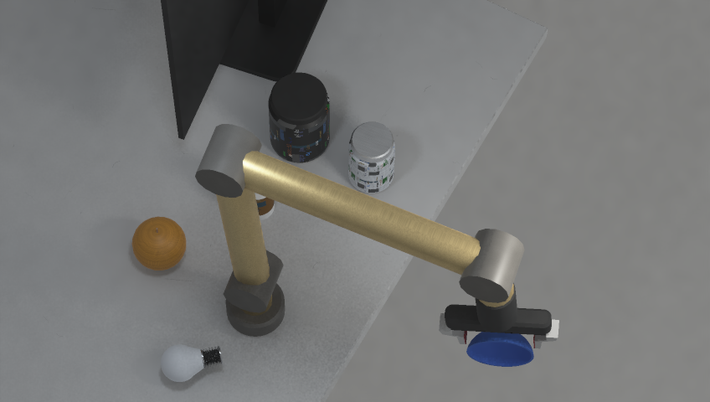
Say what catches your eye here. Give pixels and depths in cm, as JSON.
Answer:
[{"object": "bowl", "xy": [500, 349], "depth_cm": 274.2}, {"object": "jar", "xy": [371, 157], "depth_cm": 288.1}]

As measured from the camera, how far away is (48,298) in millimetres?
2888

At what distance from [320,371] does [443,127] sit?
1.381 ft

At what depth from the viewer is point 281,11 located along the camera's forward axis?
10.168 ft

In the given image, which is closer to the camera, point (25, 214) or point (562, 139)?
point (25, 214)

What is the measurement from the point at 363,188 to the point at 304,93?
0.162 metres

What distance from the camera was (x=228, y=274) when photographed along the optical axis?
2.908 metres

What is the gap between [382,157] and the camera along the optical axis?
2.884 meters

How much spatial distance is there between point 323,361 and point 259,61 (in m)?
0.483

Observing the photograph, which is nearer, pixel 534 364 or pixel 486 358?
pixel 486 358

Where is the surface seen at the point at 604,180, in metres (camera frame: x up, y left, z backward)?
(0.039, -0.469, -3.945)

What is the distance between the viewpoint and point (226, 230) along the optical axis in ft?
8.675

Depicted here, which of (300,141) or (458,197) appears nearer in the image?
(300,141)

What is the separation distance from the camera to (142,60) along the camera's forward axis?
10.077 feet

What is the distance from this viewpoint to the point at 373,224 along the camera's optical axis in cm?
248.5

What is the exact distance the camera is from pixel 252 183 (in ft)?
8.207

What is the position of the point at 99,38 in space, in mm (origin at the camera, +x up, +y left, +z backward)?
(240, 377, -3089)

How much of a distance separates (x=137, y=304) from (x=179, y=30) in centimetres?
42.0
